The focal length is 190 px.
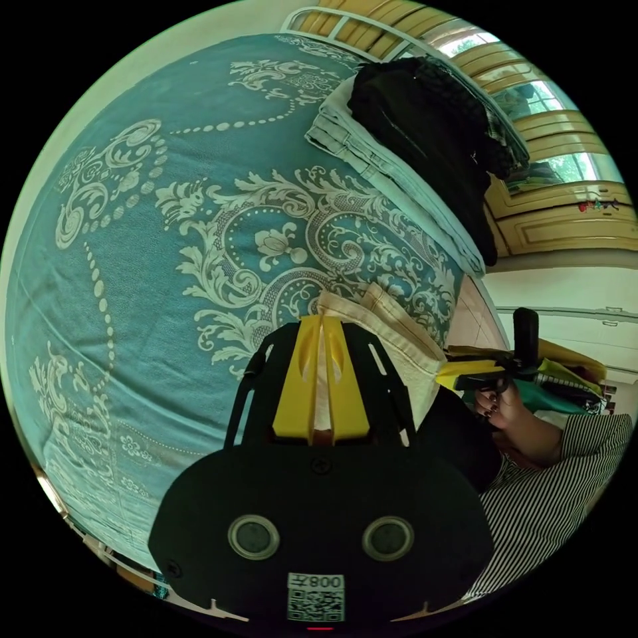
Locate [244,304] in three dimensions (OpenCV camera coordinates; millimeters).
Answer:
(-145, -38, 318)

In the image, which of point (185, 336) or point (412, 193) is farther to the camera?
point (412, 193)

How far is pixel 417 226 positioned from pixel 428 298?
0.695 feet

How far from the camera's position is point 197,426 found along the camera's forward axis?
11.72 inches

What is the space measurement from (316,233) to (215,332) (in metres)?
0.27

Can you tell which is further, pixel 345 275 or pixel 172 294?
pixel 345 275

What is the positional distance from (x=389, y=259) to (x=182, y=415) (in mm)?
580

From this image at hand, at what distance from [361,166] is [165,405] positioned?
27.25 inches

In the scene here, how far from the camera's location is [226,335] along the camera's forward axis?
0.31m

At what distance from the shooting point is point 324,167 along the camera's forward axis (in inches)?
13.56

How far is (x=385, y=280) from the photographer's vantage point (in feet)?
1.37

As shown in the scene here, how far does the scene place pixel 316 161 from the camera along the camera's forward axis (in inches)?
13.22

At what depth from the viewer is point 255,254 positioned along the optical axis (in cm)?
31.6

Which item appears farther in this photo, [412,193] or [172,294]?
[412,193]

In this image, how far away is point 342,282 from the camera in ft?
1.26

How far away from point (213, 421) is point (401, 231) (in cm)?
62.8

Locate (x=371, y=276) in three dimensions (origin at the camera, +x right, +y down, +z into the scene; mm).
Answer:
(109, -111, 406)

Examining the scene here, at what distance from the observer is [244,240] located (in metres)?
0.31

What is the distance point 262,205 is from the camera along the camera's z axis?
0.31 metres

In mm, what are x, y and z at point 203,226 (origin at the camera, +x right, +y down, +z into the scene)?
(-223, -182, 274)

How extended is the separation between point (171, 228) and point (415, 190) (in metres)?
0.58
